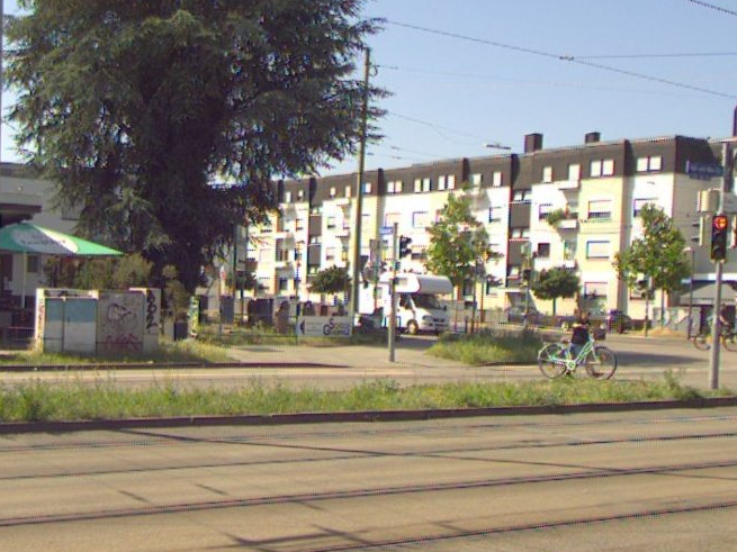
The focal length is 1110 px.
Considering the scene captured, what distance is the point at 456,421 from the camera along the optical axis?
538 inches

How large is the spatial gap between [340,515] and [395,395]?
296 inches

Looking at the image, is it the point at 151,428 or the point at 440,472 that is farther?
the point at 151,428

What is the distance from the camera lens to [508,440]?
39.9ft

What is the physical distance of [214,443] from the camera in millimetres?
10563

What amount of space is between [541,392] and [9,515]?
34.8ft

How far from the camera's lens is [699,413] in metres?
16.5

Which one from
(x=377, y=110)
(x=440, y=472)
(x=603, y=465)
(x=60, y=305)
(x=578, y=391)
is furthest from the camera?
(x=377, y=110)

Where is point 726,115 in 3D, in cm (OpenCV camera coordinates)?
(2396, -1053, 8311)

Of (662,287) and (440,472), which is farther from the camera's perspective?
(662,287)

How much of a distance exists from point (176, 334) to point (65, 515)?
61.7ft

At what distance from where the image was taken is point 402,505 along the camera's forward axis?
26.9 feet

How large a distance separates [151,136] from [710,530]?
107 feet

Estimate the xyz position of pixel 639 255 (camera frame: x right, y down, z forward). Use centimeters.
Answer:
(1536, -106, 6901)

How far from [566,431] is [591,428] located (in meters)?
0.46

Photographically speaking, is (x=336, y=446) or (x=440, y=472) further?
(x=336, y=446)

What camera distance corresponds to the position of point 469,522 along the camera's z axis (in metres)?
7.72

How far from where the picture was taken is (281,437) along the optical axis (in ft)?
37.7

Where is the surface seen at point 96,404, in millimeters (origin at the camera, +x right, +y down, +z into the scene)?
(-2970, 1343, 11790)

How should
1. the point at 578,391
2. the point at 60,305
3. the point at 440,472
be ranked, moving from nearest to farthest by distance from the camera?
the point at 440,472
the point at 578,391
the point at 60,305

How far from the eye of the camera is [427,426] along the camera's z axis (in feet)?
42.8

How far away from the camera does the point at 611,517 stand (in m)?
8.24

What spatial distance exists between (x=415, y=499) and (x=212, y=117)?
3215 cm
